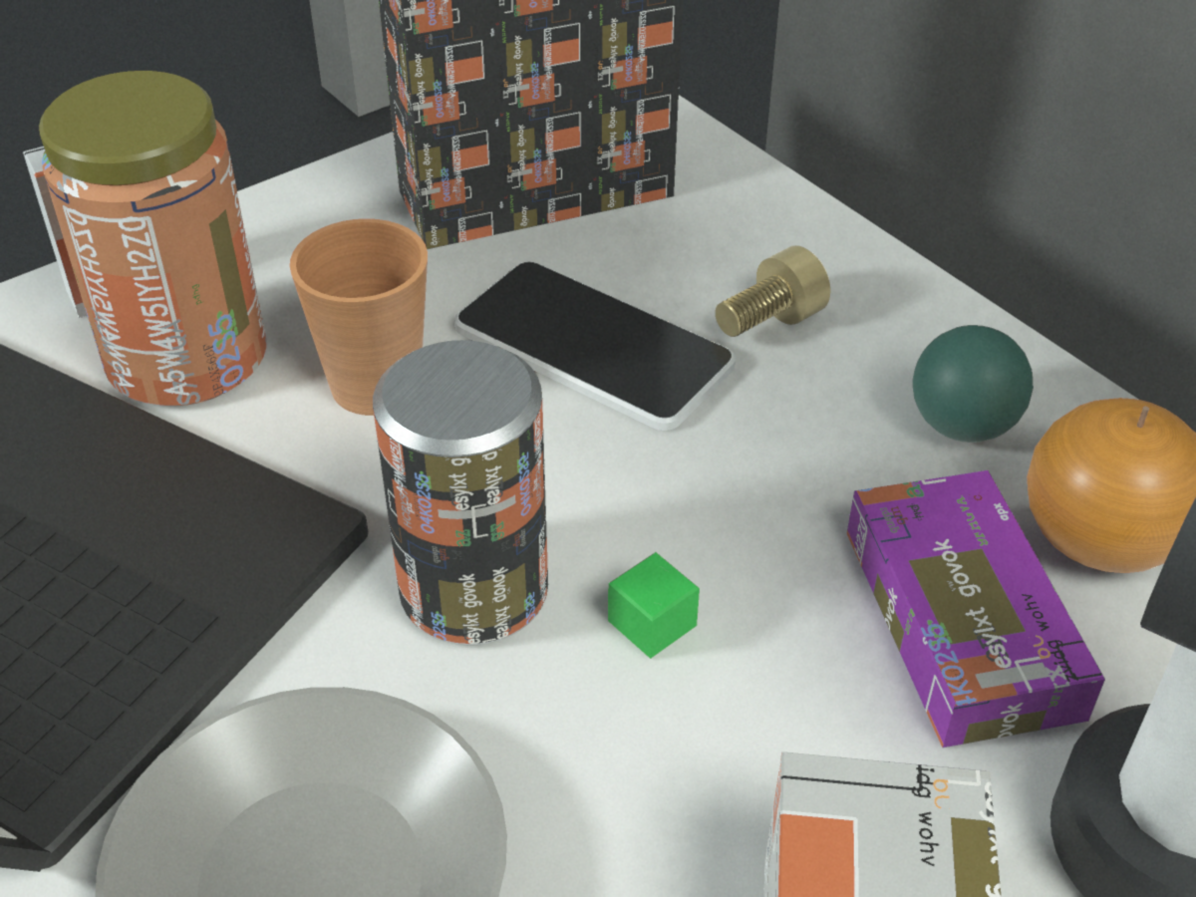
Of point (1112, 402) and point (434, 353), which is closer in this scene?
point (434, 353)

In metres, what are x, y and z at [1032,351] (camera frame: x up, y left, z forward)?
(0.051, -0.228, 0.783)

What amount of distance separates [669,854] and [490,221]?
0.406 metres

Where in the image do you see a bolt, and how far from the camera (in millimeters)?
(777, 292), 776 millimeters

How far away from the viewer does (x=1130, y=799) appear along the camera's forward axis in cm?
54.2

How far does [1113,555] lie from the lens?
63.8 cm

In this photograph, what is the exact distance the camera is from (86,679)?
24.14 inches

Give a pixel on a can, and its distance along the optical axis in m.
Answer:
(464, 488), 0.571 m

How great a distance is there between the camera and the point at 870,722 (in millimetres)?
614

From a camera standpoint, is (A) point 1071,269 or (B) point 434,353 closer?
(B) point 434,353

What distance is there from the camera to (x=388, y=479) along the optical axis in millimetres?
589

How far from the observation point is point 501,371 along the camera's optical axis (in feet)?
1.922

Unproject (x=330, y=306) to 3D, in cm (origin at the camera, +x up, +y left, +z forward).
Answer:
(6.5, 12.3, 68.7)

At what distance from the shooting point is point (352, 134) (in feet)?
7.933

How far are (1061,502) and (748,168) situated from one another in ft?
1.126

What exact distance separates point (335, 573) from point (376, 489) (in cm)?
5.4

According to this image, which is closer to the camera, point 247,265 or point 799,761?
point 799,761

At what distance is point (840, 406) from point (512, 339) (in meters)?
0.172

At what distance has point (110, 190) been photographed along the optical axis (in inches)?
25.88
